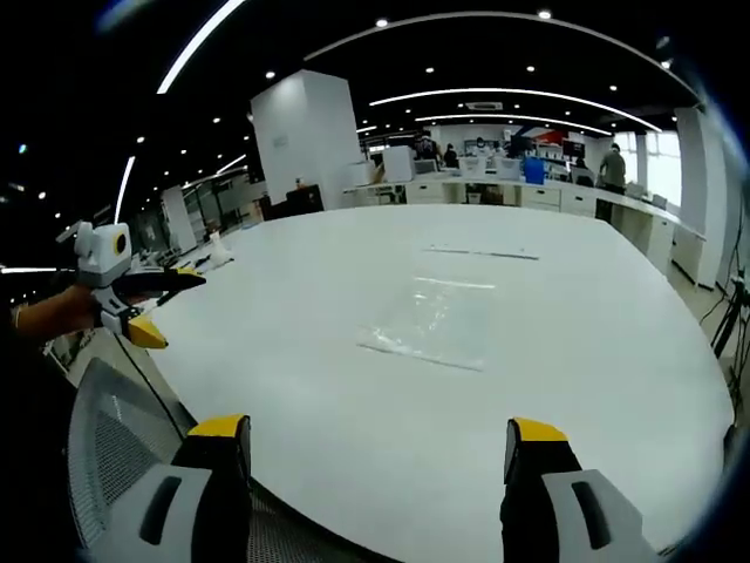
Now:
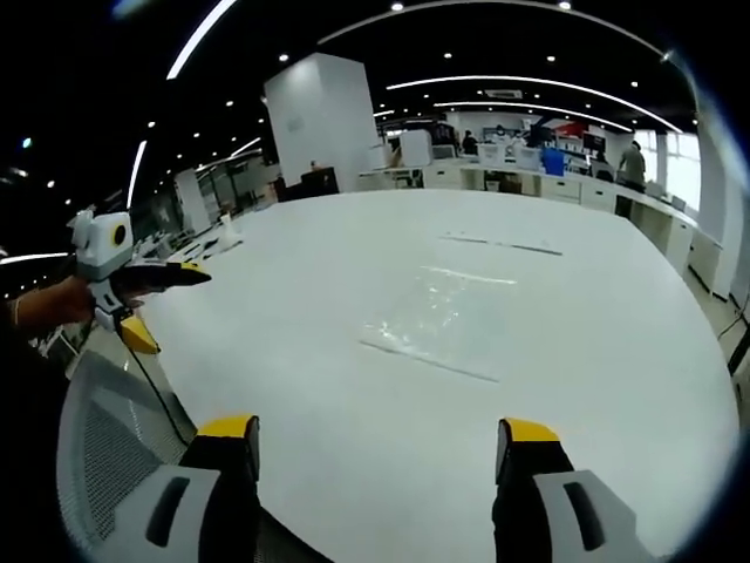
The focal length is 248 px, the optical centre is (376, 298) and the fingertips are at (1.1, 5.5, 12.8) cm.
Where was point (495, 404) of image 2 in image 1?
[485, 394]
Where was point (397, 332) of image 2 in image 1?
[389, 335]
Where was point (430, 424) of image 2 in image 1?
[427, 413]
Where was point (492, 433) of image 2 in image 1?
[496, 430]
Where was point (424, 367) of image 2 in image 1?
[417, 363]
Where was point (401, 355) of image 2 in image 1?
[394, 354]
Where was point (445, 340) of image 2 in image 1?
[434, 340]
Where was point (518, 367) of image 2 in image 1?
[504, 362]
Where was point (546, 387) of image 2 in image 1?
[532, 378]
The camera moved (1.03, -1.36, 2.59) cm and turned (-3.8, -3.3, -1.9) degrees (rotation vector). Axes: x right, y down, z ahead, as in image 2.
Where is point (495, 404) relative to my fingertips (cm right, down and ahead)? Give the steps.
Same point in image 1: (485, 394)
Lens distortion: too large to triangulate
Estimated depth ~ 20.4 cm
Right of the camera ~ 11.5 cm
Down from the camera ~ 10.2 cm
Offset = (right, down, depth) - fingertips = (11.5, 10.2, 20.4) - (1.1, 5.5, 12.8) = (10.4, 4.7, 7.6) cm
Is that point where the fingertips would close? no
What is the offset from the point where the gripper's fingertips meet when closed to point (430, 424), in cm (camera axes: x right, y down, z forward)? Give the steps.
Same point in image 1: (427, 413)
Lens distortion: too large to triangulate
Estimated depth ~ 20.2 cm
Right of the camera ~ 4.9 cm
Down from the camera ~ 11.4 cm
Offset = (right, down, depth) - fingertips = (4.9, 11.4, 20.2) - (1.1, 5.5, 12.8) = (3.8, 5.9, 7.4) cm
Is that point where the fingertips would close? no
